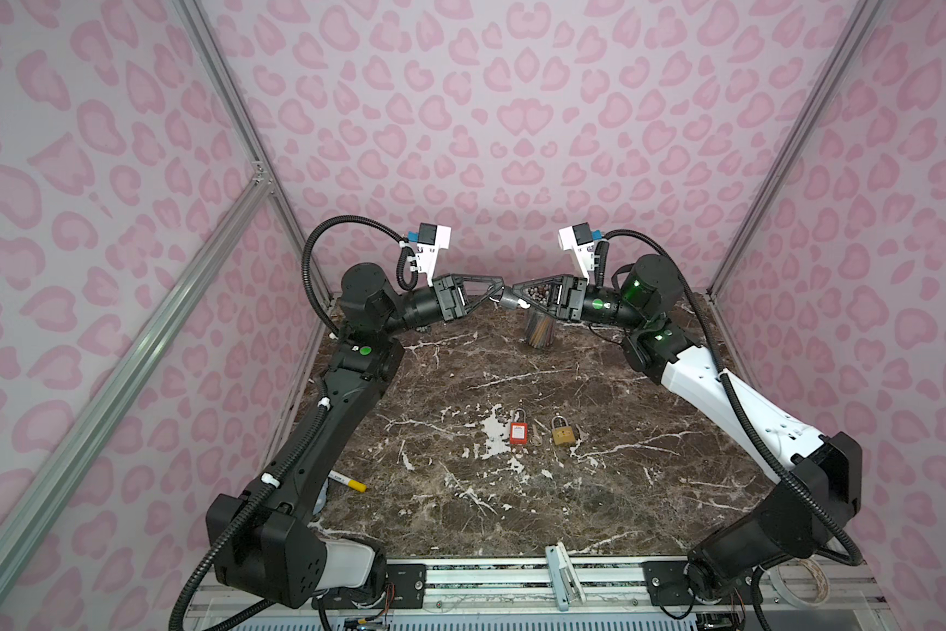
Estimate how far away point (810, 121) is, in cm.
85.4
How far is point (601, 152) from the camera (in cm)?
94.7
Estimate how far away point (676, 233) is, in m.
1.115
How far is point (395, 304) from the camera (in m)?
0.528
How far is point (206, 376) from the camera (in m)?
0.788
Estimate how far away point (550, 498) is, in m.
0.852
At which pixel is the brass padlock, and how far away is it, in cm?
(563, 434), 92.9 cm
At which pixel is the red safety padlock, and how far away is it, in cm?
(519, 433), 92.5 cm
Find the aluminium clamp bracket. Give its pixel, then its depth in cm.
(566, 586), 72.6 cm
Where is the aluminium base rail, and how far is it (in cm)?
(506, 595), 74.4 cm
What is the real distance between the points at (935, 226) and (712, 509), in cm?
62.2
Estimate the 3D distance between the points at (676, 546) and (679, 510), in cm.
7.0
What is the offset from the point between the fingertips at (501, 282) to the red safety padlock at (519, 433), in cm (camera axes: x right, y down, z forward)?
4.3, 30.9, 30.3
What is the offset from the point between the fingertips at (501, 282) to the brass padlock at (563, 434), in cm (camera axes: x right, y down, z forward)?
14.3, 31.2, 30.7
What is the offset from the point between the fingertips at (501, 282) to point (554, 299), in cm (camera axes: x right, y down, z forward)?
7.8, 2.8, -2.7
